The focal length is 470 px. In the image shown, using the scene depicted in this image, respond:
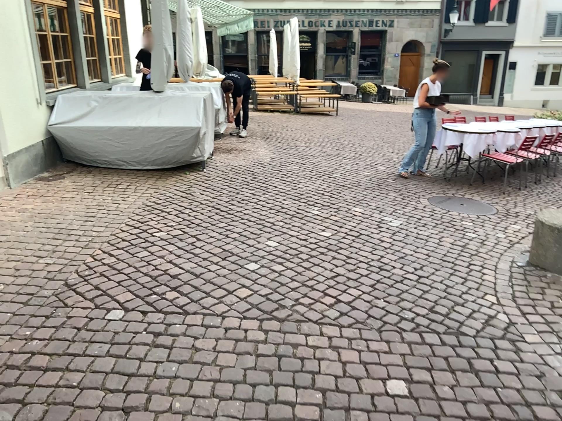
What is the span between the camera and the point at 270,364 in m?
2.27

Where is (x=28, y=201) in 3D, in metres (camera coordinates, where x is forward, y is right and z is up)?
(4.59, -2.43, 0.09)

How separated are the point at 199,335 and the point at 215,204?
2.39 meters

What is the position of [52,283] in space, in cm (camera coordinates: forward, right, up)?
(299, -143, -46)

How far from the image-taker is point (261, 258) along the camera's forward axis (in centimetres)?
349

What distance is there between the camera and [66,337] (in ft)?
7.87

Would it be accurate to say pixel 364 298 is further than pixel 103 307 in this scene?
Yes

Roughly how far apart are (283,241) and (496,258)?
177cm

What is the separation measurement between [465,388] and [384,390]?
401mm

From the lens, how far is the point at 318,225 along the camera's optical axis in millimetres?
4305

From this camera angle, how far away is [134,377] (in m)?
2.11

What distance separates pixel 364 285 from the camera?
10.4 feet

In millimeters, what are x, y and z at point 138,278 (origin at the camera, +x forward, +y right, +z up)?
(3084, -908, -446)

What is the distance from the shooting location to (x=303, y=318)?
2709 millimetres

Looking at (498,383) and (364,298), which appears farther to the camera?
(364,298)

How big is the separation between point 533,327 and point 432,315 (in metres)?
0.60

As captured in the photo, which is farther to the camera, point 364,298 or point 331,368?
point 364,298

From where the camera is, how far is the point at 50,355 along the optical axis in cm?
226

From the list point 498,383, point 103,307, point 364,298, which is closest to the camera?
point 498,383

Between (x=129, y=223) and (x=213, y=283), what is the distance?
1359 millimetres

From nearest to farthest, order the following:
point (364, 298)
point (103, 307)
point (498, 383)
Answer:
point (498, 383) → point (103, 307) → point (364, 298)

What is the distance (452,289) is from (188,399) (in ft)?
6.68

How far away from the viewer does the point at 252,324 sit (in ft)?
8.55
